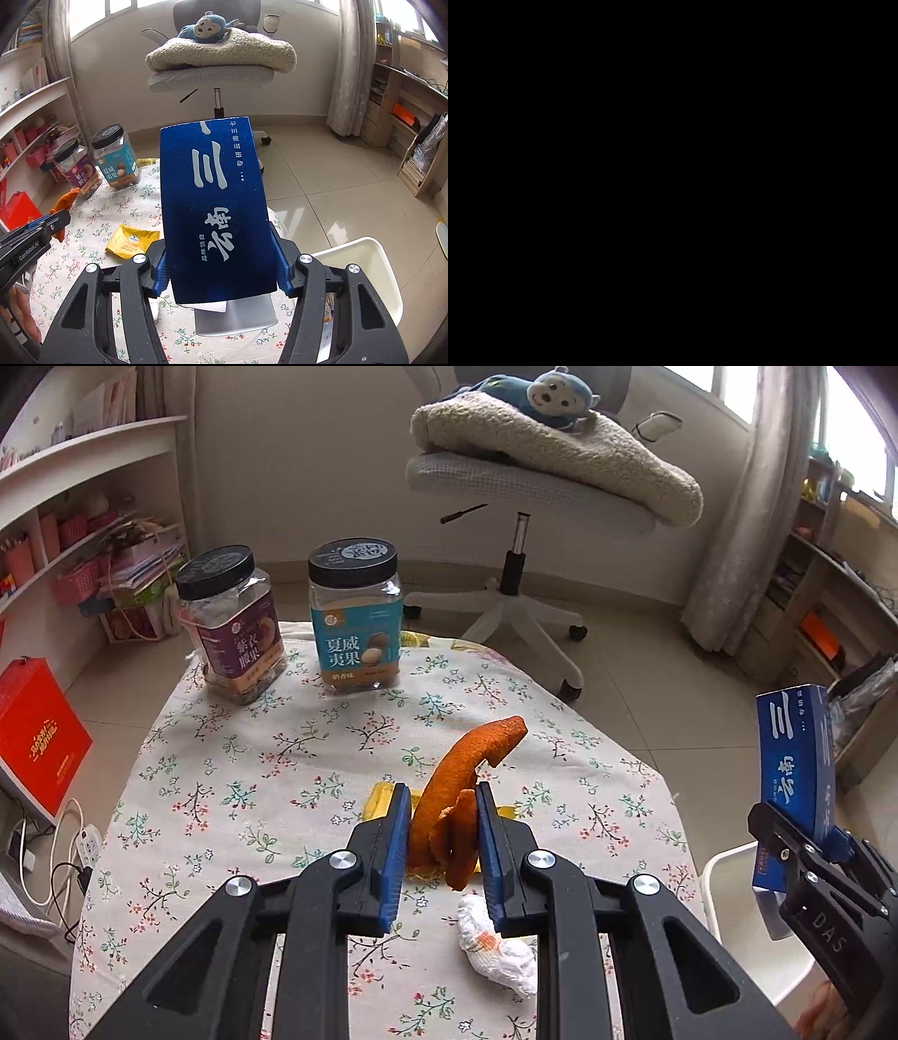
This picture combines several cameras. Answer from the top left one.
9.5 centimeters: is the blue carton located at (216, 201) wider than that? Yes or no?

no

